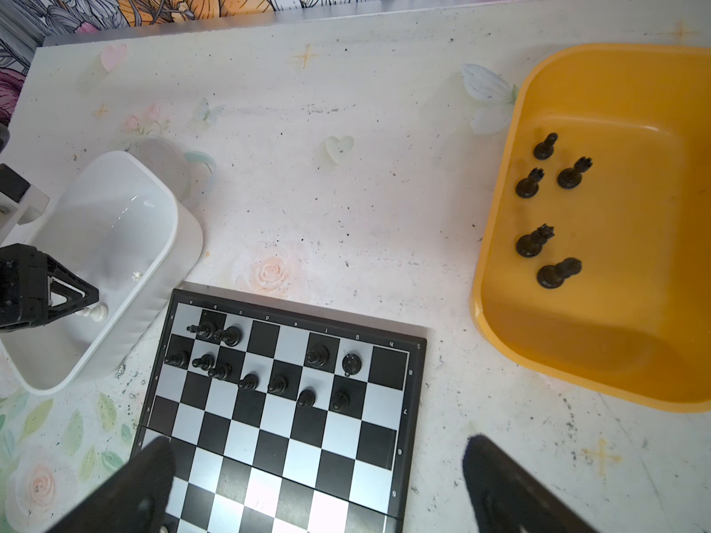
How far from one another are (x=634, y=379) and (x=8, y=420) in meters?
0.68

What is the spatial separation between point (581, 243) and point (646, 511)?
20.0cm

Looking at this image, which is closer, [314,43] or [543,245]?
[543,245]

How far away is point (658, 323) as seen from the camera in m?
0.27

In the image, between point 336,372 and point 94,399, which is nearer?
point 336,372

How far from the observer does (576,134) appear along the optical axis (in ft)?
1.04

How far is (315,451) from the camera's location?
0.27 m

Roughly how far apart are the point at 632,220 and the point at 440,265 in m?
0.16

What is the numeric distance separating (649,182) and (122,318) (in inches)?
19.99

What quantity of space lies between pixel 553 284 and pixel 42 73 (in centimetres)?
80.9

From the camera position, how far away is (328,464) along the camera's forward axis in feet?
0.86

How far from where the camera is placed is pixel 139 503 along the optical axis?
66 mm

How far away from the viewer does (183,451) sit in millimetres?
278

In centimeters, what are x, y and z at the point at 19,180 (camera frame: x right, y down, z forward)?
(-33.6, -8.2, 26.3)

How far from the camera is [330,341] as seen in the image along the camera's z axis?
0.942ft

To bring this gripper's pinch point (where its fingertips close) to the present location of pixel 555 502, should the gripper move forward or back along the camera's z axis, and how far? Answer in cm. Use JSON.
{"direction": "back", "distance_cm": 2.1}

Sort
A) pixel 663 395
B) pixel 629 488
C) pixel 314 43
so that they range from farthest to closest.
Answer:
pixel 314 43
pixel 629 488
pixel 663 395

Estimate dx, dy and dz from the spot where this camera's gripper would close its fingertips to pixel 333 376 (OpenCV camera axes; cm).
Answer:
(-1.0, 4.4, 18.9)

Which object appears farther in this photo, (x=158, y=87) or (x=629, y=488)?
(x=158, y=87)

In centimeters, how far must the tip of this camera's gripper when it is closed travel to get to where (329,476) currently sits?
20.9

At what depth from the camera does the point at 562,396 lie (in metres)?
0.27

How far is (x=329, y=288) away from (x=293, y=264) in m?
0.05

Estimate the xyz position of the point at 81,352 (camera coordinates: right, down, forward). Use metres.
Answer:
(-0.347, 0.101, 0.332)

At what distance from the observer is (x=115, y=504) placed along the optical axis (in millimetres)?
58

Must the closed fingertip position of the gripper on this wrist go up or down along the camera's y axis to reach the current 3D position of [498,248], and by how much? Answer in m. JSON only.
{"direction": "up", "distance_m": 0.070}

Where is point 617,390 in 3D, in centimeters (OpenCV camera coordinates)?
(16.6, 7.5, 21.1)

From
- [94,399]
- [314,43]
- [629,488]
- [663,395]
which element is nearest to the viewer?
[663,395]
